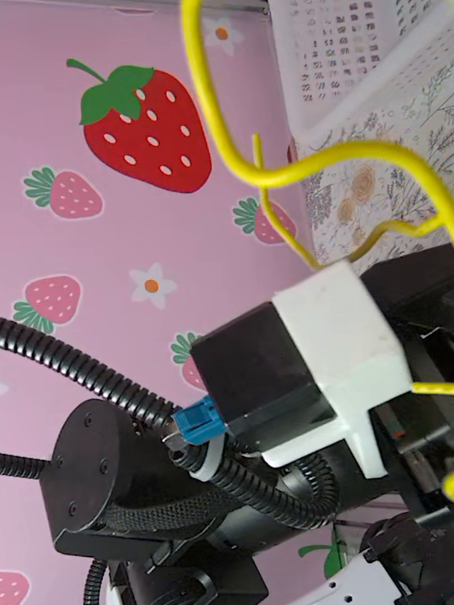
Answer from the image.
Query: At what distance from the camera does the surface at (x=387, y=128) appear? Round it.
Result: 66 centimetres
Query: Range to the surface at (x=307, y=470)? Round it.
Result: 22 centimetres
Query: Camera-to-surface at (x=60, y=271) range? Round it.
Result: 72 centimetres
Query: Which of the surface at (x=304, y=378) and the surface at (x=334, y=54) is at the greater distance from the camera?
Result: the surface at (x=334, y=54)
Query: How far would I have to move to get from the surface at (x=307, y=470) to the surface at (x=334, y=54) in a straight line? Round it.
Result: 52 centimetres
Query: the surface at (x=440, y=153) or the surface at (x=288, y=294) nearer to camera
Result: the surface at (x=288, y=294)
